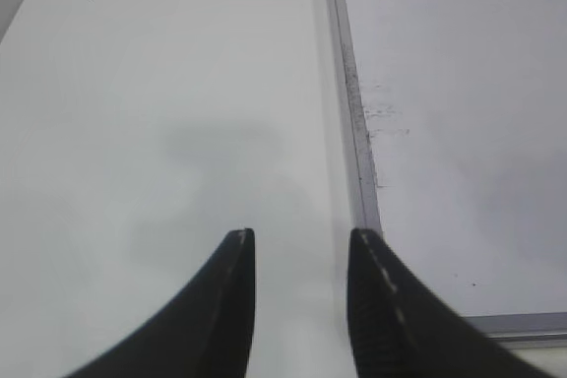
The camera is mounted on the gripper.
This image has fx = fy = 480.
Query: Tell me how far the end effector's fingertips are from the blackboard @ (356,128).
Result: 11.6 inches
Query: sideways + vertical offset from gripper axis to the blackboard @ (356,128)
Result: right: 2.0 inches / down: 2.5 inches
